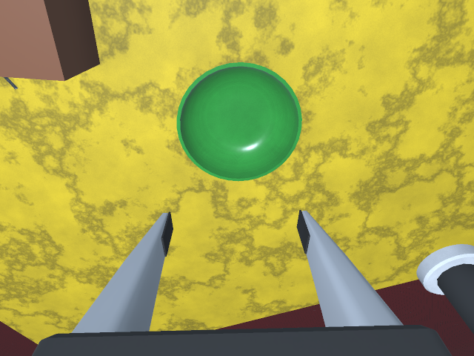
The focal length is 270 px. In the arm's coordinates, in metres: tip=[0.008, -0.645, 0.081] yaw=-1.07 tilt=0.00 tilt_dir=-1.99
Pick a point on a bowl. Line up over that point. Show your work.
Bowl: pixel (239, 122)
Going straight down, the gripper lands at: (231, 111)
Gap right in the picture ~ 0.008 m
Gap up in the picture ~ -0.011 m
Picture right, in the arm's axes = (cos(yaw), sin(yaw)) = (cos(-1.07), sin(-1.07)) = (0.480, -0.877)
Picture up, in the arm's axes = (-sin(yaw), cos(yaw)) = (0.877, 0.480)
Move = gap right * picture right + gap up * picture up = 0.008 * (0.480, -0.877) + (-0.011) * (0.877, 0.480) = (-0.006, -0.012) m
New position = tip + move = (0.008, -0.645) + (-0.006, -0.012) = (0.002, -0.657) m
Length of the move = sqrt((-0.006)**2 + (-0.012)**2) = 0.013 m
Lined up already (within 0.02 m)? 0.013 < 0.02, so yes
